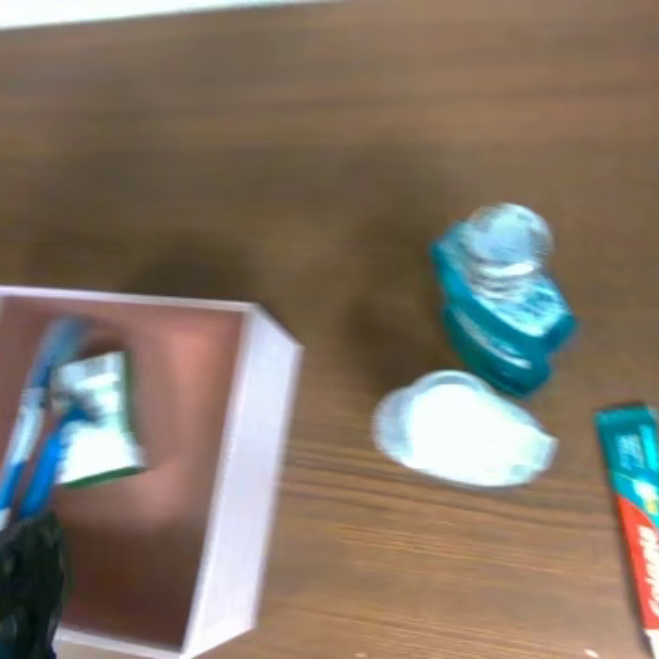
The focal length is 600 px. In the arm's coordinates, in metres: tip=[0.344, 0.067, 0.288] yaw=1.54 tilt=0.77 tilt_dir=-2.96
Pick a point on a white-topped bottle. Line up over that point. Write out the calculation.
White-topped bottle: pixel (462, 434)
Where the gripper would land: (444, 532)
Offset right in the picture ≈ 0.016 m
Offset up in the picture ≈ 0.037 m
Picture right, in the arm's axes = (cos(yaw), sin(yaw)) = (cos(1.54), sin(1.54)) = (0.031, 1.000)
Picture up, in the arm's axes = (-sin(yaw), cos(yaw)) = (-1.000, 0.031)
Move = offset right * picture right + offset up * picture up = 0.016 * (0.031, 1.000) + 0.037 * (-1.000, 0.031) = (-0.037, 0.017) m
Goal = tip + move = (0.344, 0.067) + (-0.037, 0.017) = (0.307, 0.084) m
Distance to move = sqrt((-0.037)^2 + 0.017^2) = 0.041 m
Lined up before moving (within 0.02 m)? 0.041 >= 0.02, so no
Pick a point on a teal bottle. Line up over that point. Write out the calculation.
Teal bottle: pixel (504, 301)
Where the gripper would land: (444, 532)
Offset right in the picture ≈ 0.037 m
Offset up in the picture ≈ 0.097 m
Picture right, in the arm's axes = (cos(yaw), sin(yaw)) = (cos(1.54), sin(1.54)) = (0.031, 1.000)
Picture up, in the arm's axes = (-sin(yaw), cos(yaw)) = (-1.000, 0.031)
Move = offset right * picture right + offset up * picture up = 0.037 * (0.031, 1.000) + 0.097 * (-1.000, 0.031) = (-0.096, 0.040) m
Goal = tip + move = (0.344, 0.067) + (-0.096, 0.040) = (0.248, 0.107) m
Distance to move = sqrt((-0.096)^2 + 0.040^2) = 0.104 m
Lined up before moving (within 0.02 m)? 0.104 >= 0.02, so no
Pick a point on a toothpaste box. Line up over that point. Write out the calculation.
Toothpaste box: pixel (641, 537)
Where the gripper would land: (444, 532)
Offset right in the picture ≈ 0.111 m
Offset up in the picture ≈ -0.002 m
Picture right, in the arm's axes = (cos(yaw), sin(yaw)) = (cos(1.54), sin(1.54)) = (0.031, 1.000)
Picture up, in the arm's axes = (-sin(yaw), cos(yaw)) = (-1.000, 0.031)
Move = offset right * picture right + offset up * picture up = 0.111 * (0.031, 1.000) + (-0.002) * (-1.000, 0.031) = (0.005, 0.111) m
Goal = tip + move = (0.344, 0.067) + (0.005, 0.111) = (0.349, 0.178) m
Distance to move = sqrt(0.005^2 + 0.111^2) = 0.111 m
Lined up before moving (within 0.02 m)? 0.111 >= 0.02, so no
